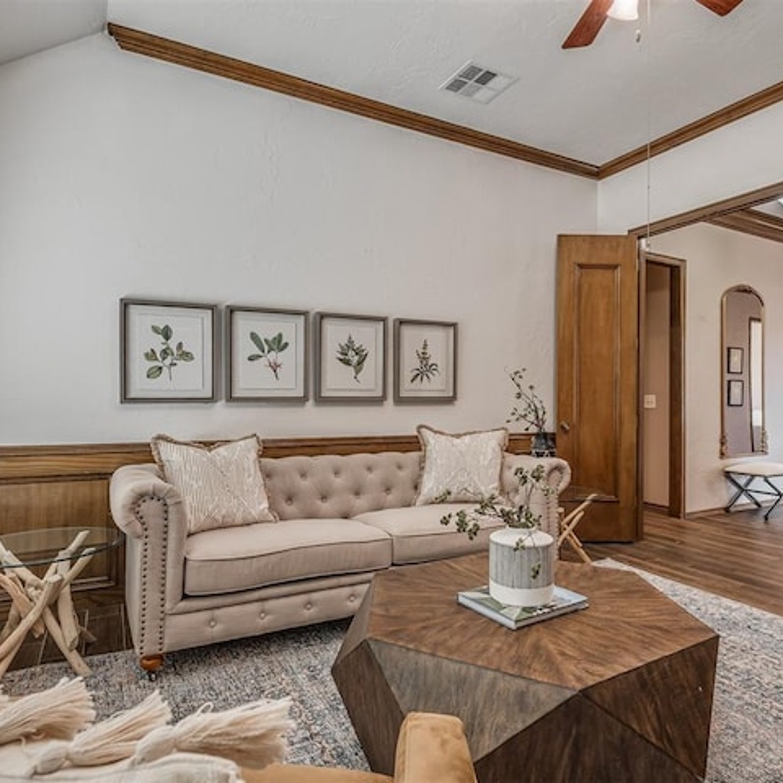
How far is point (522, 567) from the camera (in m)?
1.914
